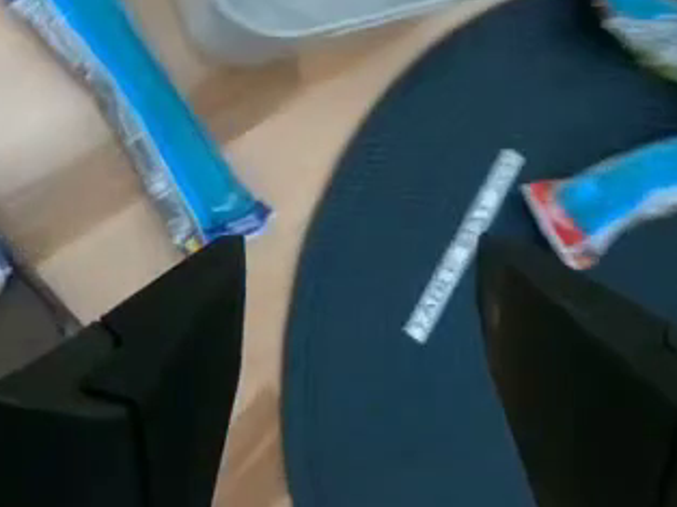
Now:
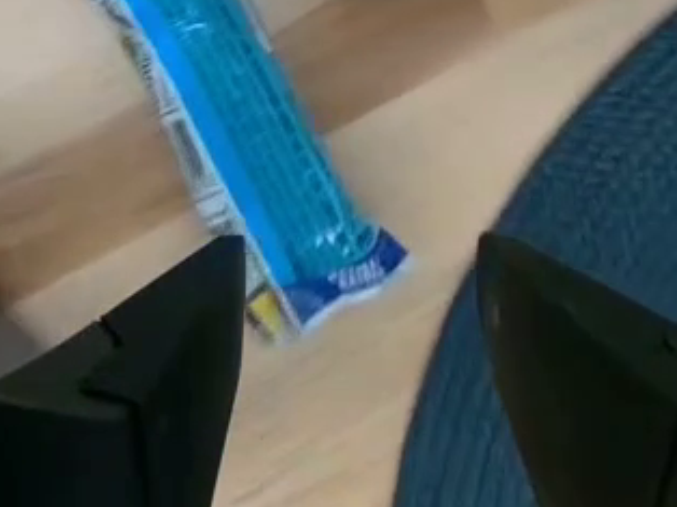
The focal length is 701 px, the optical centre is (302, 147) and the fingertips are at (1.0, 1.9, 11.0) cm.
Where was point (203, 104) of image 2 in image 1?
[154, 128]
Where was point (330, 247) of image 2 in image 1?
[229, 208]
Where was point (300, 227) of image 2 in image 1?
[211, 197]
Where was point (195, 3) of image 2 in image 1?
[143, 75]
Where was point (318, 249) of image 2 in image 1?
[222, 209]
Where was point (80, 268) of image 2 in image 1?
[76, 241]
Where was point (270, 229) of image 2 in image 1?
[196, 197]
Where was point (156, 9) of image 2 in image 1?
[122, 80]
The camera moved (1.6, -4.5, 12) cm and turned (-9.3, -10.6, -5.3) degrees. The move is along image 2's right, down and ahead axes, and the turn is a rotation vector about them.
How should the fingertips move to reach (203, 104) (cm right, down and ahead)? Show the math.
Match in image 1: (154, 128)
Lens distortion: small
Without the rotation = (154, 128) rotated by (9.3, 10.6, 5.3) degrees = (292, 6)
Disparity in y = 6 − 104 = -98 px
Pixels from centre = 6 − 147 = -141 px
Depth = (focal length × move down − pixels from centre × move ahead) ÷ disparity = (701 × (-4.5) − (-141) × 12) ÷ (-98) = (-3154.5 − (-1692)) ÷ (-98) = -1462.5 ÷ (-98) = 14.9 cm
Right of the camera = (x − centre x) × depth ÷ focal length = (203 − 302) × 14.9 ÷ 701 = -2.1 cm
Down from the camera = (y − centre y) × depth ÷ focal length = (104 − 147) × 14.9 ÷ 701 = -0.9 cm
Offset = (right, down, depth) − fingertips = (-2.1, -0.9, 14.9) − (1.0, 1.9, 11.0) = (-3.1, -2.8, 3.9) cm
If I closed now, would that point be between the fingertips? no
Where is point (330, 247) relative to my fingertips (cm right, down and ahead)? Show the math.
Match in image 1: (229, 208)
Lens distortion: small
Without the rotation = (229, 208) rotated by (9.3, 10.6, 5.3) degrees = (359, 93)
Disparity in y = 93 − 247 = -154 px
Pixels from centre = 93 − 147 = -54 px
Depth = (focal length × move down − pixels from centre × move ahead) ÷ disparity = (701 × (-4.5) − (-54) × 12) ÷ (-154) = (-3154.5 − (-648)) ÷ (-154) = -2506.5 ÷ (-154) = 16.3 cm
Right of the camera = (x − centre x) × depth ÷ focal length = (330 − 302) × 16.3 ÷ 701 = 0.7 cm
Down from the camera = (y − centre y) × depth ÷ focal length = (247 − 147) × 16.3 ÷ 701 = 2.3 cm
Offset = (right, down, depth) − fingertips = (0.7, 2.3, 16.3) − (1.0, 1.9, 11.0) = (-0.3, 0.4, 5.3) cm
If I closed now, would that point be between the fingertips? no
